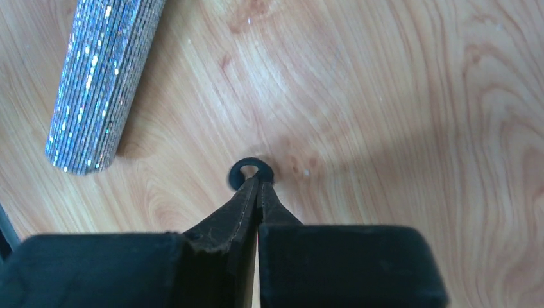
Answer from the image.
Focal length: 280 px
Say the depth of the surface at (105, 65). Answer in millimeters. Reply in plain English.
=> The distance from the camera to the surface at (105, 65) is 147mm.
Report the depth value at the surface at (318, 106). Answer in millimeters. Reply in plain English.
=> In this image, the depth of the surface at (318, 106) is roughly 152mm.
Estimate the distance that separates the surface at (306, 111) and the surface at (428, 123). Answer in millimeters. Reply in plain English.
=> Taking depth into account, the surface at (306, 111) and the surface at (428, 123) are 62mm apart.
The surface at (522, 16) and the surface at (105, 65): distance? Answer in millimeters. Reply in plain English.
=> The actual distance between the surface at (522, 16) and the surface at (105, 65) is close to 201mm.
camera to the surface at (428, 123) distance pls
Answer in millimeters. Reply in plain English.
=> The z-distance from the camera to the surface at (428, 123) is 138mm.
